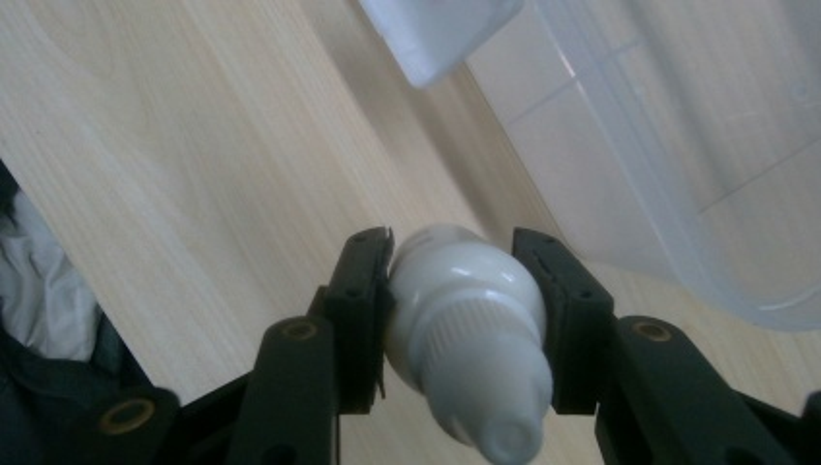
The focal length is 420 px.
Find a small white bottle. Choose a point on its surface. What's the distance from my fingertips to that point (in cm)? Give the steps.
Where the fingertips would meet: pixel (442, 264), depth ≈ 11.2 cm
Small white bottle: pixel (465, 324), depth ≈ 6.9 cm
Ahead = object depth - fingertip depth = 6.9 - 11.2 = -4.3 cm
Right of the fingertips ≈ 0.0 cm
Down from the fingertips ≈ 0.7 cm
Straight-line distance = √(ahead² + right² + down²) = √((-4.3)² + 0.0² + 0.7²) = 4.4 cm
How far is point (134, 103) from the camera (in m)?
0.196
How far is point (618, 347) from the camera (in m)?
0.068
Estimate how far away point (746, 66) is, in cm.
21.8
